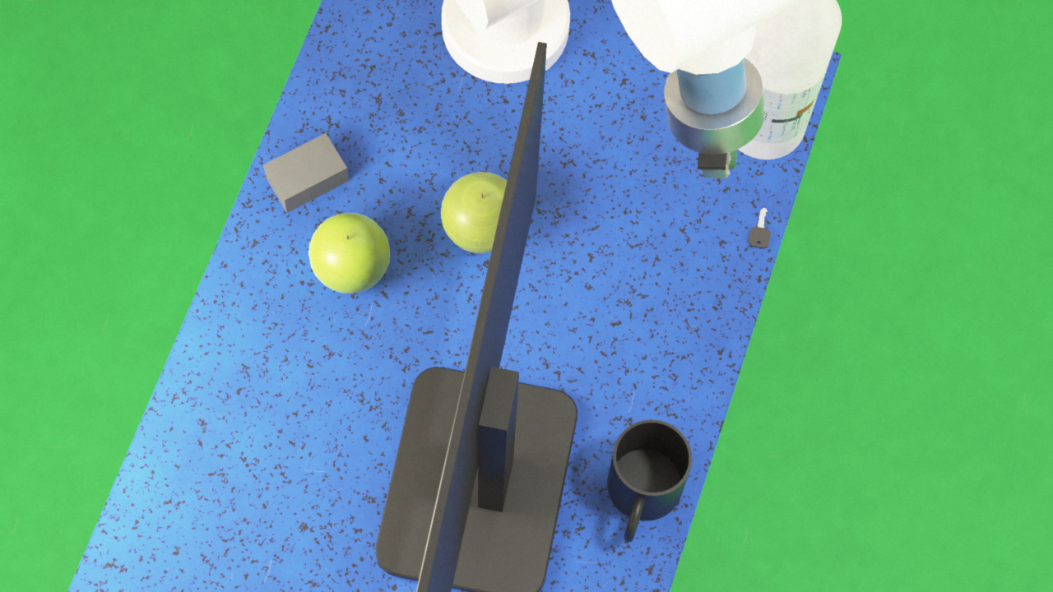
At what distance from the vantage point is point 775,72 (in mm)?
2037

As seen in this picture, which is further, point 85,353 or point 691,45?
point 85,353

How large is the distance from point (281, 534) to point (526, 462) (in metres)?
0.253

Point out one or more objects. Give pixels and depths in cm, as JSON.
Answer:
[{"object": "key", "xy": [759, 233], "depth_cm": 218.2}, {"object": "mug", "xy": [648, 472], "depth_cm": 208.4}]

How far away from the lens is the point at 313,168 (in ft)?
7.095

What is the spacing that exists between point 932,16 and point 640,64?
0.899m

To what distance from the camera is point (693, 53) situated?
163.2cm

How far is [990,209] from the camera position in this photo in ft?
9.516

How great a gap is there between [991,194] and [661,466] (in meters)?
1.019

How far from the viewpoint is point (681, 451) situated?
203.4 centimetres

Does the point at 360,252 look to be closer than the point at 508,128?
Yes

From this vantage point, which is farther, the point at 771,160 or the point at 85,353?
the point at 85,353

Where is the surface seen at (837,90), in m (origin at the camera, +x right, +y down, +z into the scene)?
(0.443, -0.292, 2.961)

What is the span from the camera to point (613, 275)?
7.101 feet

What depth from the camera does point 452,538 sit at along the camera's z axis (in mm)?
1780

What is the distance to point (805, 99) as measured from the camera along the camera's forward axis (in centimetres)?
209.6

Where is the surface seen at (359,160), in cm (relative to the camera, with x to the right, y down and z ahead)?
(-17.6, -14.3, 220.4)

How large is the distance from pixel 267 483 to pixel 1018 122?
53.78 inches
